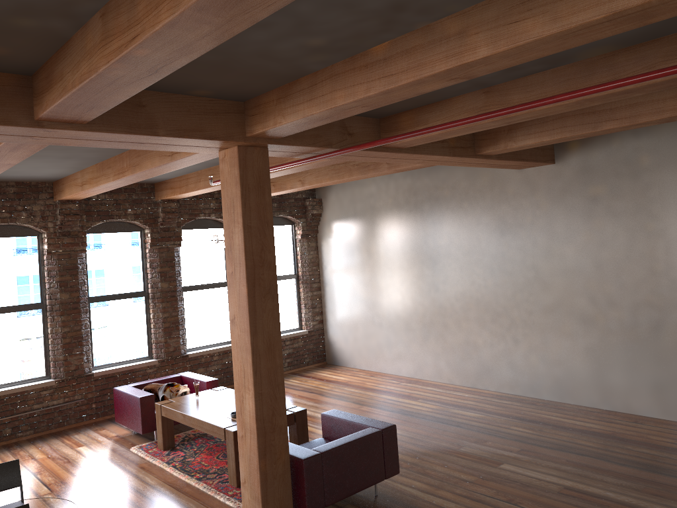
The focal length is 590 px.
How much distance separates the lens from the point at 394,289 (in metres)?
9.74

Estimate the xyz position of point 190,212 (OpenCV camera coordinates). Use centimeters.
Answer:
(-239, -23, 942)

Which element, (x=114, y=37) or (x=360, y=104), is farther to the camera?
(x=360, y=104)

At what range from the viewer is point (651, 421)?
261 inches

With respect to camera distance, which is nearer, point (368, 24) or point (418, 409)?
point (368, 24)

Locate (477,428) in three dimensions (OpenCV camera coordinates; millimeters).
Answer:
(1610, 2347, 6808)

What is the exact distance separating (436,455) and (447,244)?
11.7 ft

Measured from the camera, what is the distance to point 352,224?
1045 centimetres

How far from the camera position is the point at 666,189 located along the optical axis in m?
6.57

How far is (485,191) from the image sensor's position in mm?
8343

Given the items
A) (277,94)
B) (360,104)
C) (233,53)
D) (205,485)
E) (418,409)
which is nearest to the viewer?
(233,53)

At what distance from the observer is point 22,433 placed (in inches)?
302

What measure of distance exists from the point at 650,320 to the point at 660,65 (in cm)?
409

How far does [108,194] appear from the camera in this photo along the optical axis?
28.1ft

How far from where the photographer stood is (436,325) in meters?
9.10

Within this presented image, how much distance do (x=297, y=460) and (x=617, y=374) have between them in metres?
4.39

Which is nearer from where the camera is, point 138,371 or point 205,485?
point 205,485

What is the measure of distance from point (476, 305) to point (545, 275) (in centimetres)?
120

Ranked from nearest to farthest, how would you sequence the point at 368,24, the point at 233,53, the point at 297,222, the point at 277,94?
1. the point at 368,24
2. the point at 233,53
3. the point at 277,94
4. the point at 297,222

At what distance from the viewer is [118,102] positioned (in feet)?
10.5

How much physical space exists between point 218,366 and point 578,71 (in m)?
7.48

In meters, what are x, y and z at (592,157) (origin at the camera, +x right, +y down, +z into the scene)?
(3.11, -0.86, 7.18)

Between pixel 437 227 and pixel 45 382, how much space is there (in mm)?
5953
